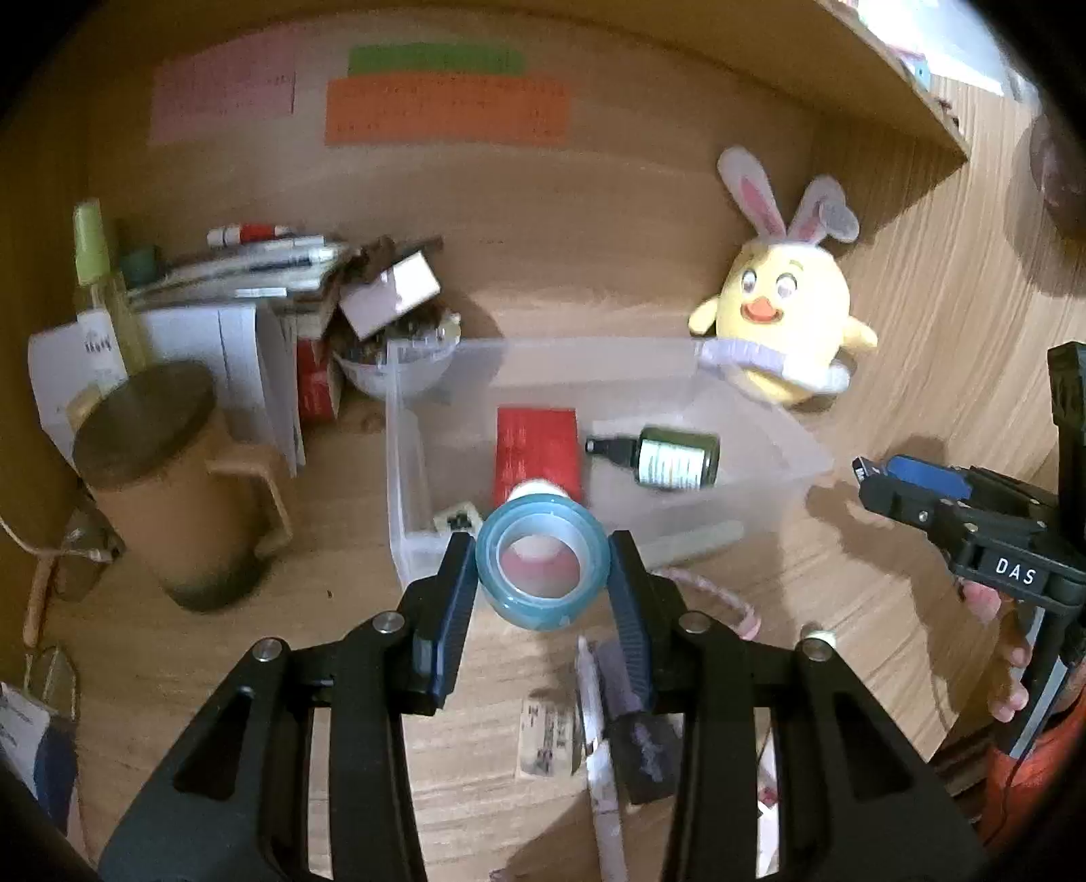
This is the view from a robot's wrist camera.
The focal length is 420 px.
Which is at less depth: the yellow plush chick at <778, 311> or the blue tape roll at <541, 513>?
the blue tape roll
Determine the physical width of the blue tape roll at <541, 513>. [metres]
~0.039 metres
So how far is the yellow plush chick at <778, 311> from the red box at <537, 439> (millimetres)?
~269 millimetres
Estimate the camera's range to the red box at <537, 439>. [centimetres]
~27.9 centimetres
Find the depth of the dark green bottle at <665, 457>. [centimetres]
~25.9 centimetres
